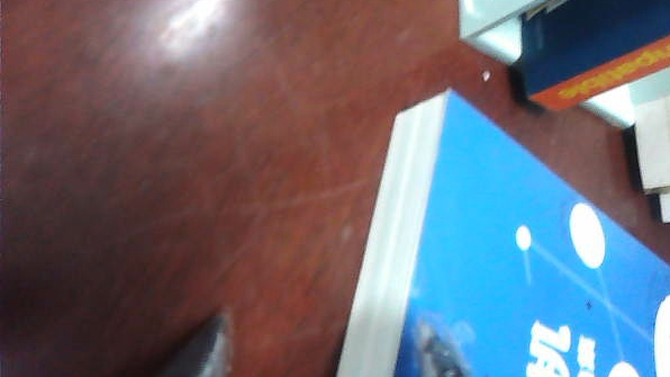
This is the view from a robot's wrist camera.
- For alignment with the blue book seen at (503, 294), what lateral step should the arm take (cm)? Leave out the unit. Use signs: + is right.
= +4
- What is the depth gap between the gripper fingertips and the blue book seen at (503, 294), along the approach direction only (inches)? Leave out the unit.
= 1
